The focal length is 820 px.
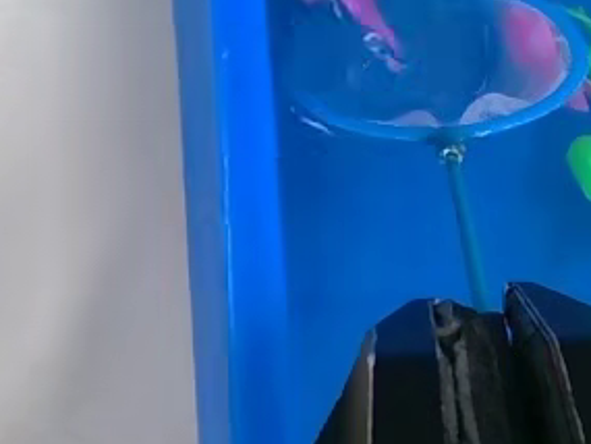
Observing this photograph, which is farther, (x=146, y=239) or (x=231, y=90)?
(x=146, y=239)

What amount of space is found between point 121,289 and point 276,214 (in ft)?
0.24

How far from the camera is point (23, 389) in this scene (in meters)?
0.17

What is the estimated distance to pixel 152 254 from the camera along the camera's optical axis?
0.19 metres

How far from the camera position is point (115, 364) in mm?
181

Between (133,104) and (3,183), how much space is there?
0.04m

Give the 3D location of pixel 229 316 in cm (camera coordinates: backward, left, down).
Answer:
(-11.9, 0.9, 1.4)

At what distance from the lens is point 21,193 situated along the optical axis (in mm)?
189

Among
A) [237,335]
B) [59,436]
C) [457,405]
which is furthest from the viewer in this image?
[59,436]

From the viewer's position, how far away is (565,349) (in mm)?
68

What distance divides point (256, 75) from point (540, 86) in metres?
0.11

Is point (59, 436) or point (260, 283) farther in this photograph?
point (59, 436)

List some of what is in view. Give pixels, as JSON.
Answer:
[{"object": "net", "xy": [421, 61]}]

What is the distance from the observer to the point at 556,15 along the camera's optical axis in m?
0.22

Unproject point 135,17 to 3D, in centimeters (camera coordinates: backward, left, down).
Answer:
(-21.0, 3.8, -5.0)

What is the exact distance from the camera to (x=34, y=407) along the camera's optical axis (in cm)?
17.3

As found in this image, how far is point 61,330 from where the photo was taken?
179mm
